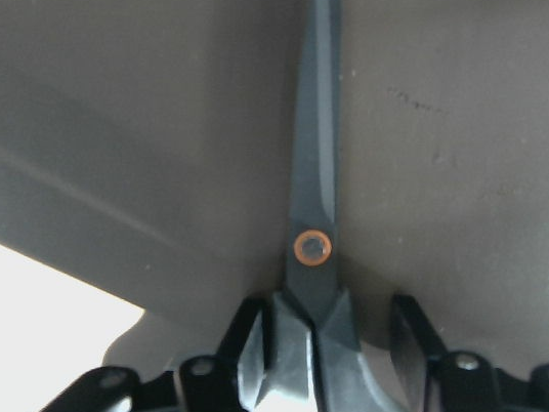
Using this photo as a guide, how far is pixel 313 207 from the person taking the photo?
137 millimetres

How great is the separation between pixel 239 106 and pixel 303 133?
0.02 m

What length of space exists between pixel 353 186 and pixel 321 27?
0.04m

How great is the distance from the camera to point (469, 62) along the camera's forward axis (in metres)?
0.13

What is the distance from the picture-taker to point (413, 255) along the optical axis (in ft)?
0.47

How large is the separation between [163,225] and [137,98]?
37 mm

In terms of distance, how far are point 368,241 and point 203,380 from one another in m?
0.06

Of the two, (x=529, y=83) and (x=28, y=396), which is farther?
(x=28, y=396)

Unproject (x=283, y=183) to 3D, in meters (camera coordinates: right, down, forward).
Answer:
(0.003, -0.006, 0.139)

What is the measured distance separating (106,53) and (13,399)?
112 millimetres

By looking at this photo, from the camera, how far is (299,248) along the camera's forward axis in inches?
5.43

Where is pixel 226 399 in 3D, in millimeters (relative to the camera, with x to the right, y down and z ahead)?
(-9, 37, 93)

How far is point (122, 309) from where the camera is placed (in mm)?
148

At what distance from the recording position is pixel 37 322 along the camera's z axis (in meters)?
0.15

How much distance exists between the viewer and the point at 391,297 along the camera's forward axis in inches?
5.77

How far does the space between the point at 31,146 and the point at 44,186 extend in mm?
12

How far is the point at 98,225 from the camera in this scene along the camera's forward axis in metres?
0.14

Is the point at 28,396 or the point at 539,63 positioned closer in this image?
the point at 539,63

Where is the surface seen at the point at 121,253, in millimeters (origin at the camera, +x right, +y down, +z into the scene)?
(-46, 14, 145)

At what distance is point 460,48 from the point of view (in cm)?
13.1

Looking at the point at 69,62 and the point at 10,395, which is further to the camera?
the point at 10,395
